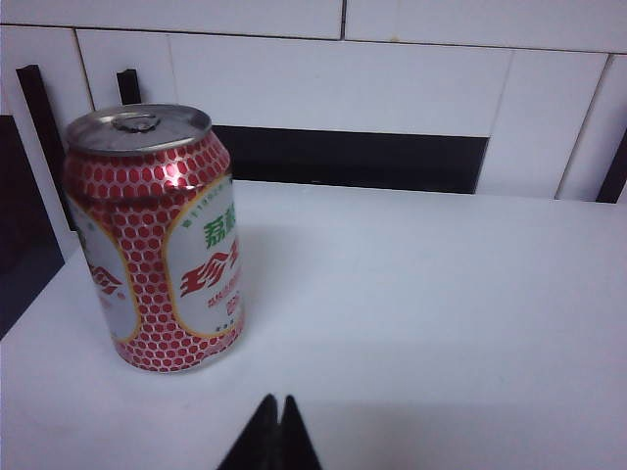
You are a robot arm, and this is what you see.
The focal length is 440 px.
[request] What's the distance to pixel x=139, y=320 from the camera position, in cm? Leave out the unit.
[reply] 19.2
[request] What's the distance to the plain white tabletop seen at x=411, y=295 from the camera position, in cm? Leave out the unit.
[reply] 26.8
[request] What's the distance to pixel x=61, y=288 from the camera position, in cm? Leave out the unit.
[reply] 25.8
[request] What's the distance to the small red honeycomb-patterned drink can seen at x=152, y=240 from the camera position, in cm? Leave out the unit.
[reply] 16.8
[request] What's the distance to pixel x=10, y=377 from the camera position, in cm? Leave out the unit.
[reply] 20.7
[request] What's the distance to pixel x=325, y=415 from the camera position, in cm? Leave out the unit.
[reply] 19.9
